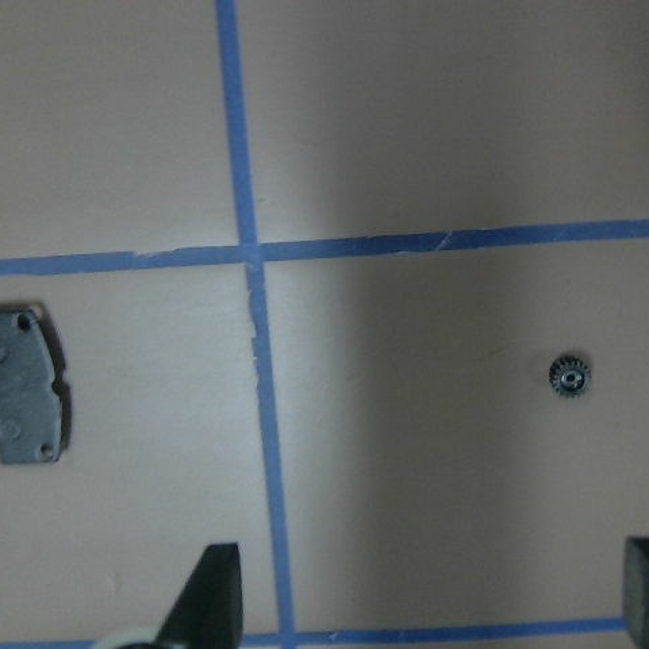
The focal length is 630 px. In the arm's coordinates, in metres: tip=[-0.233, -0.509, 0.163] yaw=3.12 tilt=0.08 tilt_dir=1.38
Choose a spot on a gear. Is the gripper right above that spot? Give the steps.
Gear: at (569, 372)
Going straight down, the gripper lands at: (408, 363)
Gap right in the image: about 0.088 m
Gap up in the image: about -0.006 m
Image right, in the arm's axes = (cos(yaw), sin(yaw)) = (cos(3.12), sin(3.12)) = (-1.000, 0.022)
Image up, in the arm's axes = (-sin(yaw), cos(yaw)) = (-0.022, -1.000)
Move = gap right * image right + gap up * image up = 0.088 * (-1.000, 0.022) + (-0.006) * (-0.022, -1.000) = (-0.088, 0.008) m
New position = tip + move = (-0.233, -0.509) + (-0.088, 0.008) = (-0.321, -0.501) m
Length of the move = sqrt((-0.088)^2 + 0.008^2) = 0.088 m
Lined up (within 0.02 m)? 0.088 >= 0.02, so no
